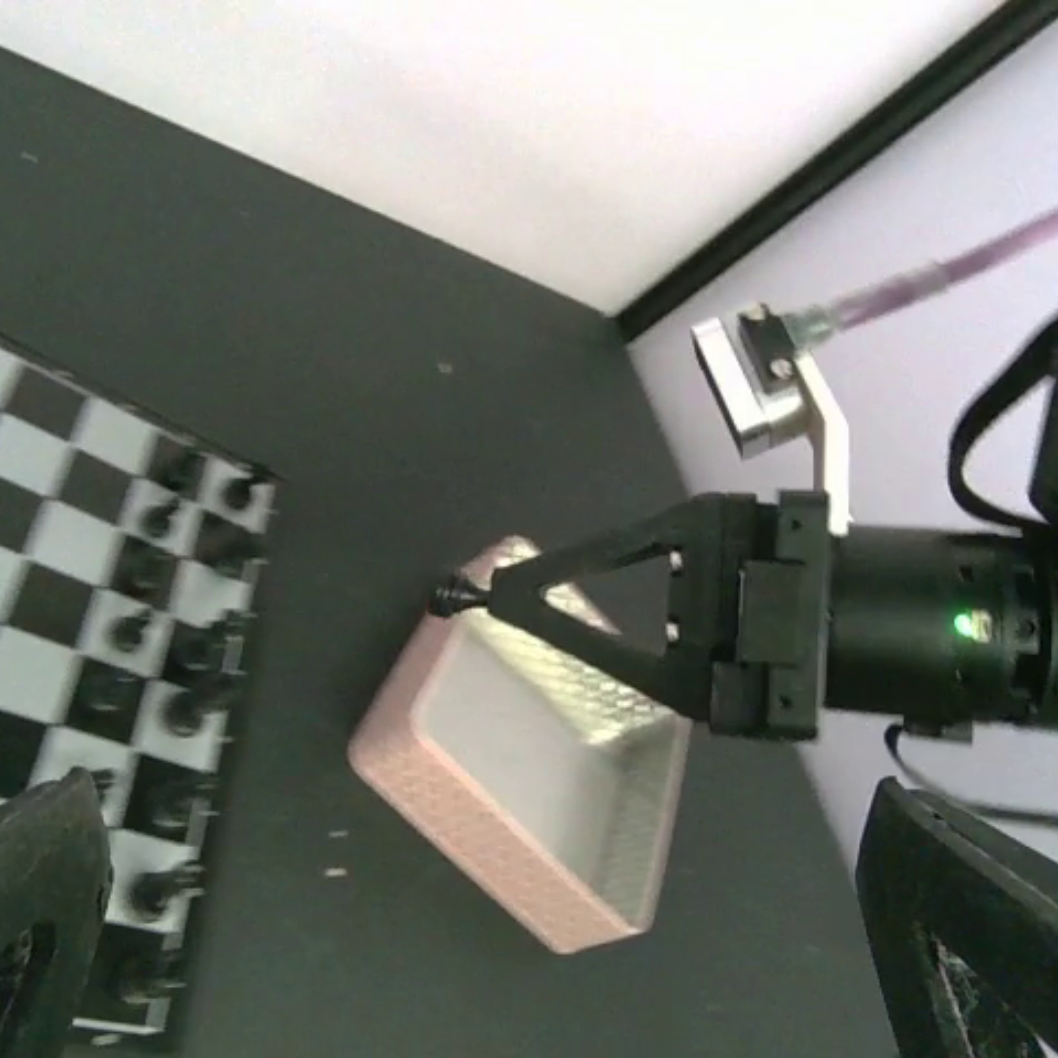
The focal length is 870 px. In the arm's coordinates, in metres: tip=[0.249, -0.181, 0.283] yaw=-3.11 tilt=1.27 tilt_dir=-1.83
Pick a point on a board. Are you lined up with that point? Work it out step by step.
Board: at (20, 563)
Where the gripper would land if lowered straight down: left of the picture
Gap right in the picture ≈ -0.024 m, after correcting for the viewing angle (in raw pixels, the point is right of the landing spot)
Gap up in the picture ≈ 0.177 m
Picture right, in the arm's axes = (cos(yaw), sin(yaw)) = (cos(-3.11), sin(-3.11)) = (-1.000, -0.032)
Picture up, in the arm's axes = (-sin(yaw), cos(yaw)) = (0.032, -1.000)
Move = gap right × picture right + gap up × picture up = -0.024 × (-1.000, -0.032) + 0.177 × (0.032, -1.000) = (0.030, -0.176) m
Goal = tip + move = (0.249, -0.181) + (0.030, -0.176) = (0.279, -0.357) m
Distance to move = √(0.030² + (-0.176)²) = 0.179 m
Lined up (within 0.02 m)? 0.179 ≥ 0.02, so no
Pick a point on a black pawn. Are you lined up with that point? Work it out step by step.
Black pawn: at (153, 891)
Where the gripper would land if lowered straight down: left of the picture
Gap right in the picture ≈ 0.061 m
Gap up in the picture ≈ 0.067 m
Picture right, in the arm's axes = (cos(yaw), sin(yaw)) = (cos(-3.11), sin(-3.11)) = (-1.000, -0.032)
Picture up, in the arm's axes = (-sin(yaw), cos(yaw)) = (0.032, -1.000)
Move = gap right × picture right + gap up × picture up = 0.061 × (-1.000, -0.032) + 0.067 × (0.032, -1.000) = (-0.059, -0.069) m
Goal = tip + move = (0.249, -0.181) + (-0.059, -0.069) = (0.190, -0.250) m
Distance to move = √((-0.059)² + (-0.069)²) = 0.091 m
Lined up (within 0.02 m)? 0.091 ≥ 0.02, so no
